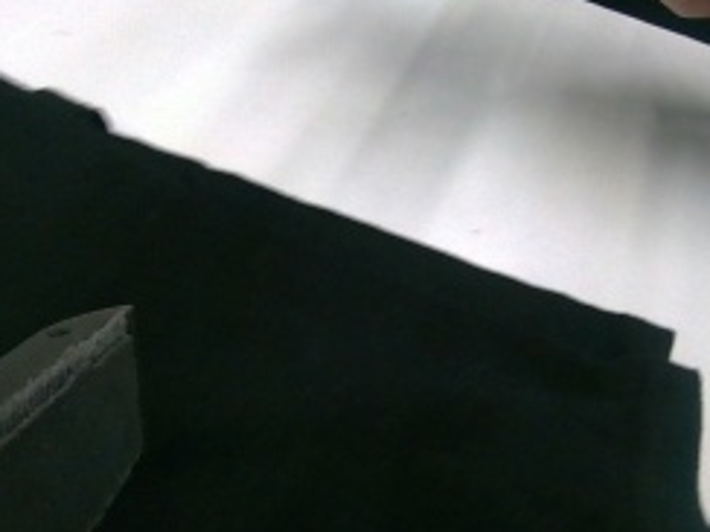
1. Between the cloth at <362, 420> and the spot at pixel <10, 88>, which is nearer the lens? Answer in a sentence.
Of the spot at pixel <10, 88> and the cloth at <362, 420>, the camera is closer to the cloth at <362, 420>.
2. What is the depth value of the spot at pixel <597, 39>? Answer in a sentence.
The range from the camera to the spot at pixel <597, 39> is 345 millimetres.
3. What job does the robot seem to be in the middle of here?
Probably handling or folding fabric
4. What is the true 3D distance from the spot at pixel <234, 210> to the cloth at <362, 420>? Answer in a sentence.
From the spot at pixel <234, 210> to the cloth at <362, 420> it is 92 millimetres.
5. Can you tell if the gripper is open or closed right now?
It looks open, though only one jaw is clearly visible
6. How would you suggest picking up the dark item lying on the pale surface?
Pinch it gently by an edge
